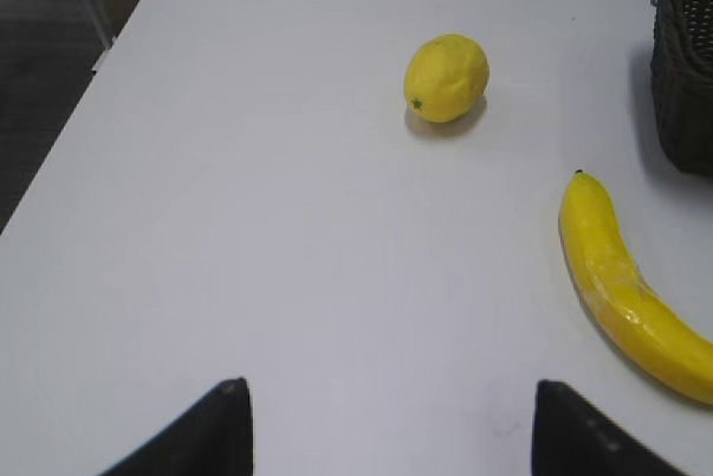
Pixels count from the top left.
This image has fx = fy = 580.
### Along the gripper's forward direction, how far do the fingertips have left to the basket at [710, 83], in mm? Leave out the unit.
317

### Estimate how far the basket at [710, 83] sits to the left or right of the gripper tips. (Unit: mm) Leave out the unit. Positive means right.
+219

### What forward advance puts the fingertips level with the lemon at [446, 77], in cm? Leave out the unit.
37.0

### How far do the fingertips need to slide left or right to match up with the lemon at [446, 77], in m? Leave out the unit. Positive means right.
+0.045

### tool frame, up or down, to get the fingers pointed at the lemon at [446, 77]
up

